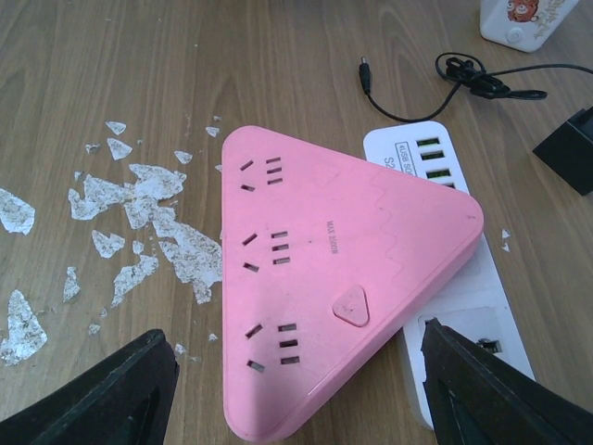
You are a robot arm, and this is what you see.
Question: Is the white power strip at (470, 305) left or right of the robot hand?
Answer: right

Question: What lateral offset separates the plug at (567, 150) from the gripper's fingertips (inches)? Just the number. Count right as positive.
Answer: +7

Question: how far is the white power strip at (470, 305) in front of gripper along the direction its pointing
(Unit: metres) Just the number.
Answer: 0.06

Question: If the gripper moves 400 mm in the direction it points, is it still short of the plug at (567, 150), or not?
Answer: no

